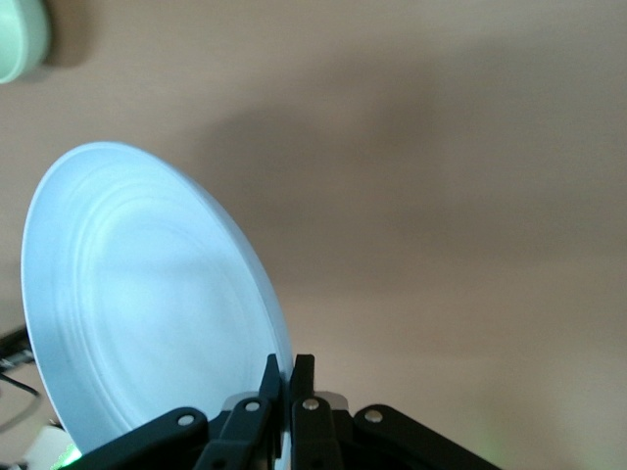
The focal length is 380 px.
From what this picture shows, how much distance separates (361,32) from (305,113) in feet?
0.295

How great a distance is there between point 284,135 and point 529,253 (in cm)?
27.7

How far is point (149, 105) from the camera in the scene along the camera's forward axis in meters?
0.429

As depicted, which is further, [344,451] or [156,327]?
[156,327]

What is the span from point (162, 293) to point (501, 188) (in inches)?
12.18

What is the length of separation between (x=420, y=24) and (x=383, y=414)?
31.7 cm

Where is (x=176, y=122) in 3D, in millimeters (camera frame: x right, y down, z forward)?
(-158, -129, 429)

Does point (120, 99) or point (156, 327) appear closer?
point (156, 327)

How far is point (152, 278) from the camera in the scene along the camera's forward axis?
0.691 feet

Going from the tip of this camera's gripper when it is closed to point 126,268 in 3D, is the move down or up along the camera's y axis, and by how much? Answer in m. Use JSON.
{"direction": "up", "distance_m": 0.041}

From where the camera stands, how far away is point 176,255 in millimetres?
197

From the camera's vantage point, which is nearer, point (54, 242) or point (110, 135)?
point (54, 242)

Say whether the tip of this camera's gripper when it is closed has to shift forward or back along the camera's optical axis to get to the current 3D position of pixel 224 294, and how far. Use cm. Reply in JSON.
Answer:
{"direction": "forward", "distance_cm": 2.8}

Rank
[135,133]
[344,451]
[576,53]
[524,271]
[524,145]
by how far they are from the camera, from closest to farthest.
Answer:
1. [344,451]
2. [576,53]
3. [524,145]
4. [524,271]
5. [135,133]

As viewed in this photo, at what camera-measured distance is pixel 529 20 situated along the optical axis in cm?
29.3

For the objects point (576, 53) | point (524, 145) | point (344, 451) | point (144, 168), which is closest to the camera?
point (344, 451)

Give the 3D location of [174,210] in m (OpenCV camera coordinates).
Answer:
(-0.068, -0.013, 0.183)

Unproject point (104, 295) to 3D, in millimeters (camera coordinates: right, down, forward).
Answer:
(-127, 35, 226)

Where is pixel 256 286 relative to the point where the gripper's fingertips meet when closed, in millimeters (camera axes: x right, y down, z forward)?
(-13, -40, -10)

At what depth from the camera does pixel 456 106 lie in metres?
0.339

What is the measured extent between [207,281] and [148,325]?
5.8 cm

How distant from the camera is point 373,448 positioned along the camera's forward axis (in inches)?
4.07

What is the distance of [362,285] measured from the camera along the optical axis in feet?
1.501

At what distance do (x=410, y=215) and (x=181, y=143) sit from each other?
0.897 ft

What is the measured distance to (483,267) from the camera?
0.401 metres

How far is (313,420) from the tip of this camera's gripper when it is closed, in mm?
57

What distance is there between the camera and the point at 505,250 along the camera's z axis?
1.263 feet
